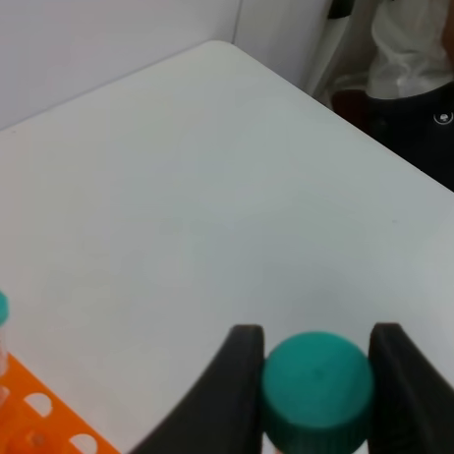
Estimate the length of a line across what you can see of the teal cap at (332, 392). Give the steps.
Actual size ≈ 2.0 cm
Edge pixels: (261, 392), (373, 392)
Size in pixels = 373 − 261 = 112 px
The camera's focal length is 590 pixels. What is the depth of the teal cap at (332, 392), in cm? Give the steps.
Depth = focal length × actual size / size in pixels = 590 × 2.0 / 112 = 10.5 cm
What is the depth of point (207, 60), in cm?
66.1
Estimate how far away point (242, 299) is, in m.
0.47
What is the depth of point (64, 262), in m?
0.44
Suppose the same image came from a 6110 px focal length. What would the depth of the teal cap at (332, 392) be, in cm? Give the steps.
Depth = focal length × actual size / size in pixels = 6110 × 2.0 / 112 = 109.1 cm
